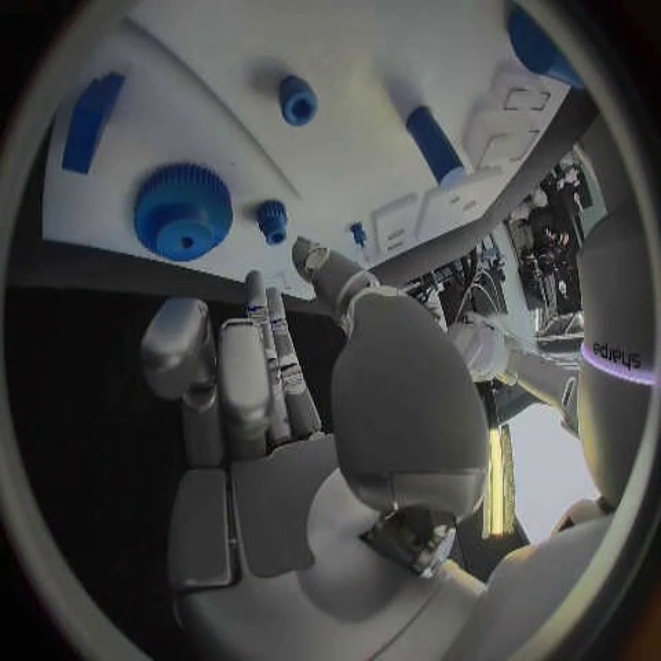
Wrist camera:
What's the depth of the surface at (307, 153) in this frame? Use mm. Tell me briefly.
Depth: 81 millimetres.
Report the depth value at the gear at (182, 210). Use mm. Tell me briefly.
72 millimetres.
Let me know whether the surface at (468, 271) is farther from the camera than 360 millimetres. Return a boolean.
true
